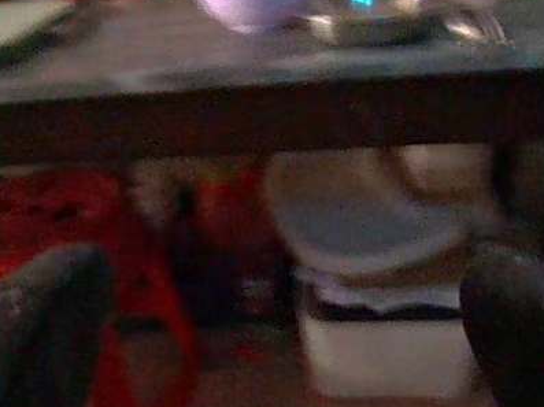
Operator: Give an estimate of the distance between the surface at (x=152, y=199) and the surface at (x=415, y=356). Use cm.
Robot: I get 54.4 centimetres.
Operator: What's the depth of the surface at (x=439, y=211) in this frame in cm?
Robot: 95.1 centimetres, roughly.
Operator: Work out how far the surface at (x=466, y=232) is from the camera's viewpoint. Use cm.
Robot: I'd say 92.8 centimetres.
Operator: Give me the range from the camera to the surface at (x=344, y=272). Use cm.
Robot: That's 88.0 centimetres.
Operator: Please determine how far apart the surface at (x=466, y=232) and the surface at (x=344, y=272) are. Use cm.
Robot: Around 22.1 centimetres, point to point.
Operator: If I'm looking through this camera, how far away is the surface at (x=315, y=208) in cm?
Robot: That's 98.3 centimetres.
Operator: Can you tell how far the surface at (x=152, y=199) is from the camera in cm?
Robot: Maybe 103.4 centimetres.
